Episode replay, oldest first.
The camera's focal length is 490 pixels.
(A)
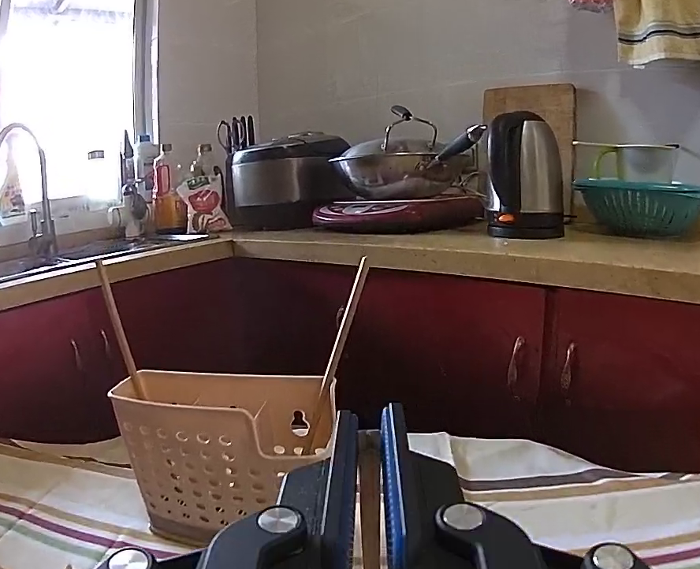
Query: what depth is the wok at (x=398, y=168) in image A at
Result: 102.4 cm
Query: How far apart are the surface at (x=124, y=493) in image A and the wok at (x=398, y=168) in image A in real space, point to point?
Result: 82.5 cm
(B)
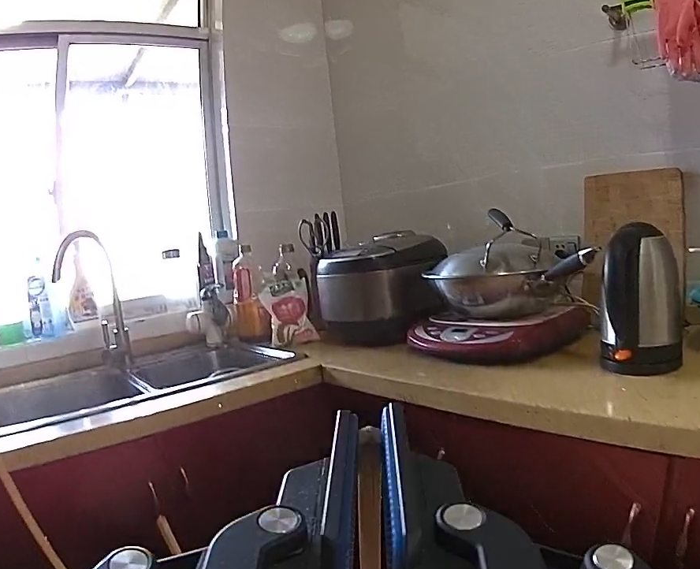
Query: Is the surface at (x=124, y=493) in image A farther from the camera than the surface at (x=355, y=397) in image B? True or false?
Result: false
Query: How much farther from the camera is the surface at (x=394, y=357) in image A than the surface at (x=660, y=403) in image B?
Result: 31.5 cm
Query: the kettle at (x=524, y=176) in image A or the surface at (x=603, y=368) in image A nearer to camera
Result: the surface at (x=603, y=368) in image A
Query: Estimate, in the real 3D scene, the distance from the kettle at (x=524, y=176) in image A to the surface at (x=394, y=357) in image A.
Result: 39.7 cm
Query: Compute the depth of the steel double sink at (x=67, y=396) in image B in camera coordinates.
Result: 104.1 cm
